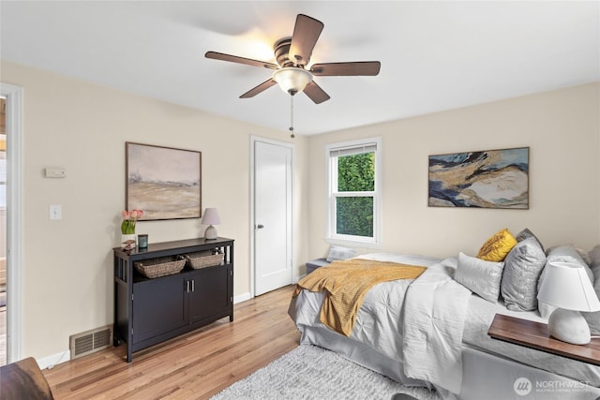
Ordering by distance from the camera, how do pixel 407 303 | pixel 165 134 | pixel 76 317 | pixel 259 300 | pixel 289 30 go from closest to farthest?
pixel 289 30 < pixel 407 303 < pixel 76 317 < pixel 165 134 < pixel 259 300

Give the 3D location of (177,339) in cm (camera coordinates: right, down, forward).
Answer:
(-118, 134, 282)

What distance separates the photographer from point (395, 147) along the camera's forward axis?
3.84 metres

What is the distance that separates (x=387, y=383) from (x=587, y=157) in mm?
2628

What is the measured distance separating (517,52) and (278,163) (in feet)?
9.70

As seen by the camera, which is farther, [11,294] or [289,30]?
[11,294]

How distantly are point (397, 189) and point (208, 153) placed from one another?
7.96ft

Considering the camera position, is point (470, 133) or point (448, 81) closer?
point (448, 81)

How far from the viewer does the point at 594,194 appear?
2.59m

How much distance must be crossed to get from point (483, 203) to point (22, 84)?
14.1 ft

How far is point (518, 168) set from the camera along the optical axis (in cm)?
294

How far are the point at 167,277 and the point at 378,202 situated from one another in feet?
8.99

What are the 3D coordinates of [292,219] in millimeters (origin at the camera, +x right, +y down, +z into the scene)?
(-124, 307, 4559)

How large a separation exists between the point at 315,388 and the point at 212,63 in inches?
98.9

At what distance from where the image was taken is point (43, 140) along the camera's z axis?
235 cm

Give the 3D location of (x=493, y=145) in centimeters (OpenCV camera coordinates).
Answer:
(205, -58, 310)

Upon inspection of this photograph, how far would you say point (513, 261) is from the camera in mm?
2033

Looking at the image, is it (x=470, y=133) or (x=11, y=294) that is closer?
(x=11, y=294)

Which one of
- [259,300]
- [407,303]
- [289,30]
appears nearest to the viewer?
[289,30]

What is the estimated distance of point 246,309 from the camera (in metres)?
3.57

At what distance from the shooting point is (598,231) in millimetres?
2568

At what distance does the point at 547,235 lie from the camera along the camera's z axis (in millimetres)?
2818

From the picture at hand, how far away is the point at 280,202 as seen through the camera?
14.3ft
